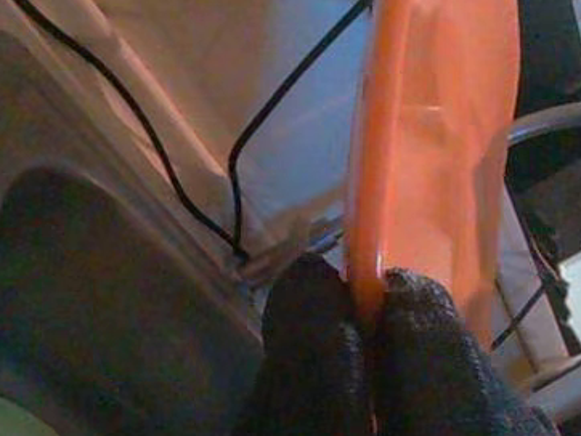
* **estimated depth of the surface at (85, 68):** 45 cm
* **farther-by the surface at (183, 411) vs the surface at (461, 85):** 36 cm
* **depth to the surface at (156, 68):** 48 cm
